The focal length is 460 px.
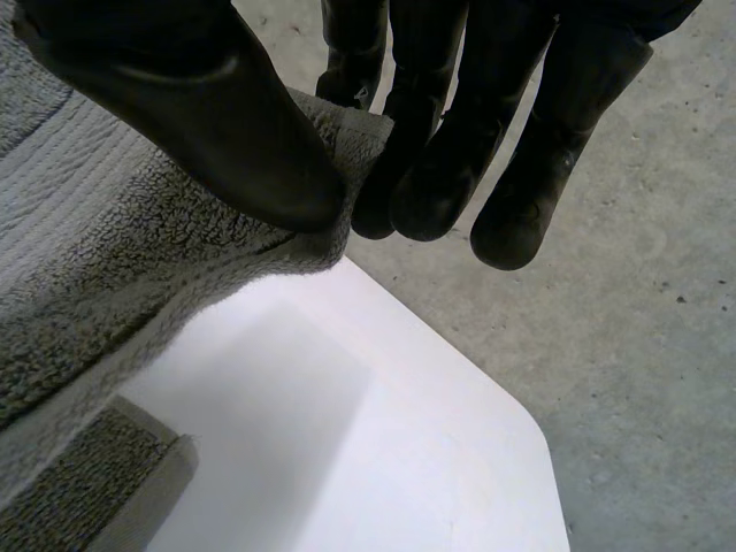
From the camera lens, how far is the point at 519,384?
554mm

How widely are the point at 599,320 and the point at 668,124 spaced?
0.699 ft

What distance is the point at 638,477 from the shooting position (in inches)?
21.66

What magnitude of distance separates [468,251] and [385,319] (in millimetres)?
123

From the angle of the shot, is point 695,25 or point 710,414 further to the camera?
point 710,414

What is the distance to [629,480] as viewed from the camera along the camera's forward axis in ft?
1.817

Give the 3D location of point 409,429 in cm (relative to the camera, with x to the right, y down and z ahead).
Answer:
(4.1, 14.1, 40.6)

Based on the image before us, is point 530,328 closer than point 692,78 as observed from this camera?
No

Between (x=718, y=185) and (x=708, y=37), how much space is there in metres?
0.138

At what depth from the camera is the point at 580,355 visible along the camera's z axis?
52.5cm

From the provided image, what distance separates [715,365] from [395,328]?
35.4cm

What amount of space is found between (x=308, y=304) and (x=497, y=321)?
9.13 inches

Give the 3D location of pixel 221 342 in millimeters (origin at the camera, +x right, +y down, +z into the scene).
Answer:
(-112, 55, 355)

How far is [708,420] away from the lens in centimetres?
51.0

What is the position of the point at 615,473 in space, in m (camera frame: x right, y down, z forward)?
(0.312, 0.249, 0.556)

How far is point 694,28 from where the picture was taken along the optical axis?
41.4cm

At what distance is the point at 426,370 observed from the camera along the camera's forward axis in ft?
1.601

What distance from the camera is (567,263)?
1.640ft

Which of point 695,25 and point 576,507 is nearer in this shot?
point 695,25

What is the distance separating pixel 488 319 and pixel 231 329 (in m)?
0.307

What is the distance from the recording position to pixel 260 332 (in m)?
0.386
